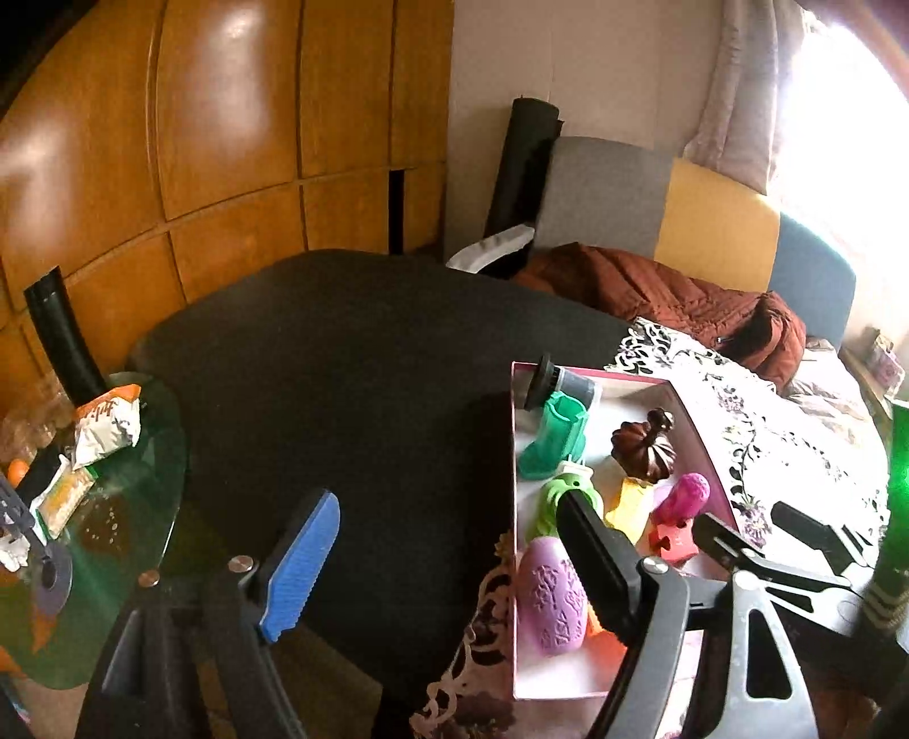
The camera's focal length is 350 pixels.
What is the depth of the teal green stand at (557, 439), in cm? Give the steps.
Physical span ≈ 6.9 cm
Endpoints: (540, 478), (577, 399)
Span in the image = √((577 - 540)² + (478 - 399)²) = 87 px
Depth = focal length · physical span / span in the image = 350 · 6.9 / 87 = 27.8 cm
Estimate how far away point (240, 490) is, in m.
0.253
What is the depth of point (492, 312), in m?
0.492
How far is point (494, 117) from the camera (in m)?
1.051
